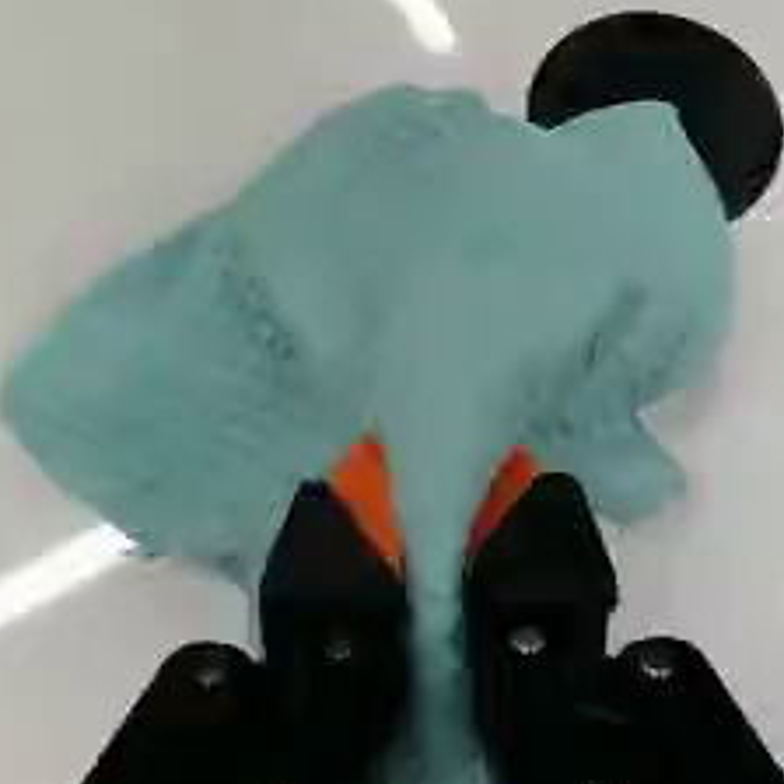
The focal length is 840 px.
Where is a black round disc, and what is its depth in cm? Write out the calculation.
Location: (628, 57)
Endpoints: (557, 45), (778, 149)
Span in the image = √((778 − 557)² + (149 − 45)²) = 244 px
Real span ≈ 8.6 cm
Distance = focal length × real span ÷ span in the image = 840 × 8.6 ÷ 244 = 29.6 cm
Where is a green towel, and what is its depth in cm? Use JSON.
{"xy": [449, 278], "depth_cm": 18.0}
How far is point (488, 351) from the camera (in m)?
0.170
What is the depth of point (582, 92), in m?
0.294
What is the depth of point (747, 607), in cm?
24.1
